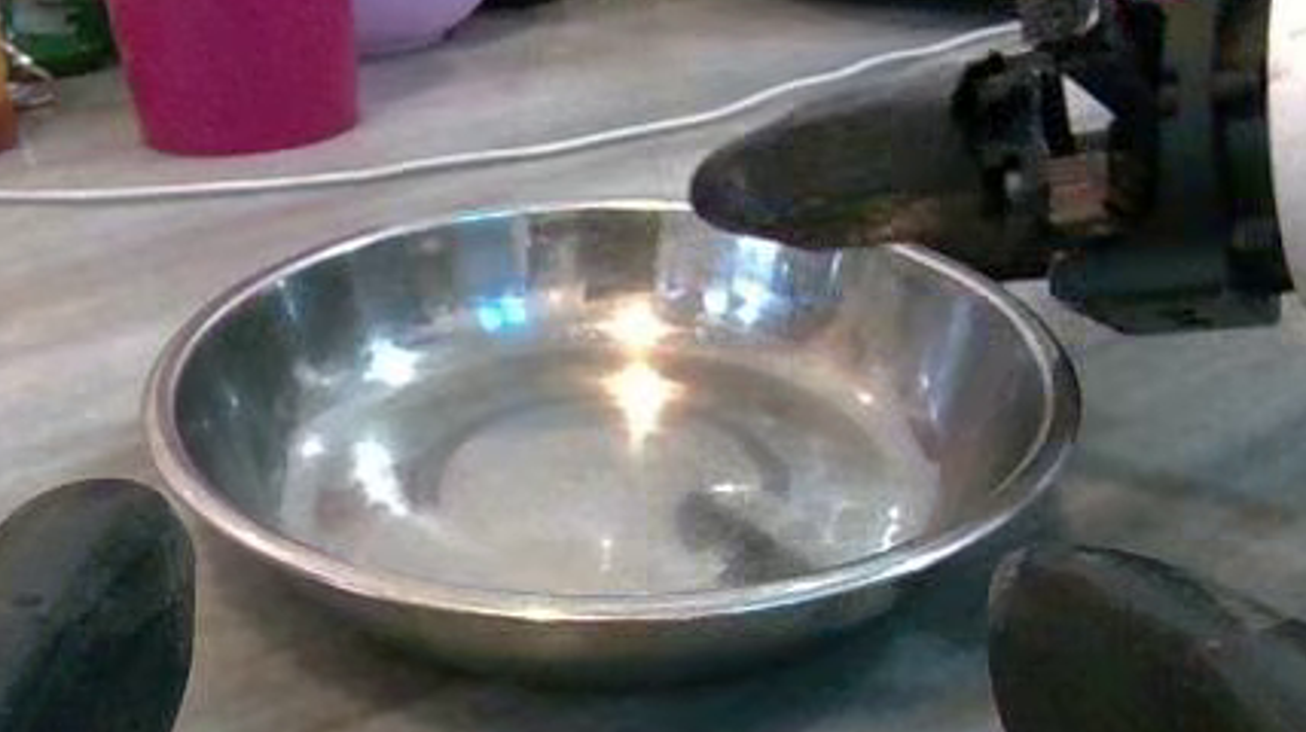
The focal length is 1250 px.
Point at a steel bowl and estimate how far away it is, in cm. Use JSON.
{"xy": [617, 443], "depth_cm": 23.9}
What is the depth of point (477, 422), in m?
0.244
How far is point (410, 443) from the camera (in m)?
0.238
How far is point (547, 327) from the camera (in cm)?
26.9
